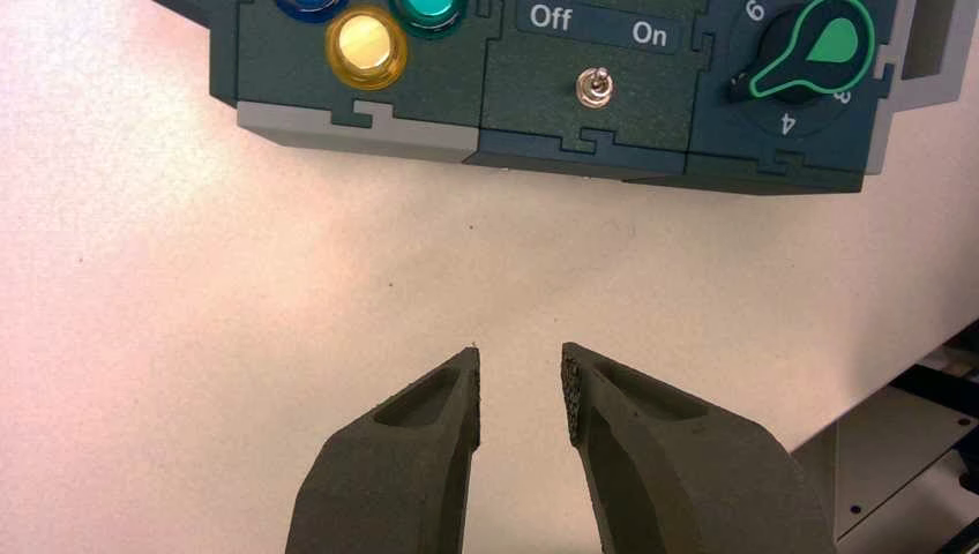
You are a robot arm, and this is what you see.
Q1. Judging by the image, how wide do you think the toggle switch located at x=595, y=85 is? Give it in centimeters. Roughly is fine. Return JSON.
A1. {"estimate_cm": 2}

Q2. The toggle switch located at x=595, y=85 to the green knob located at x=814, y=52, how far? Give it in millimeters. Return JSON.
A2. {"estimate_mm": 97}

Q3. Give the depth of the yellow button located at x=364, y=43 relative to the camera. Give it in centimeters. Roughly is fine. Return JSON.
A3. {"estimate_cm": 20}

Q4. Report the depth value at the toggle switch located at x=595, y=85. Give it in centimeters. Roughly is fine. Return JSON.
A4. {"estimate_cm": 22}

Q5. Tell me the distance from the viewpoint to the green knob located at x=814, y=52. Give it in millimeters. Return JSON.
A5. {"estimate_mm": 219}

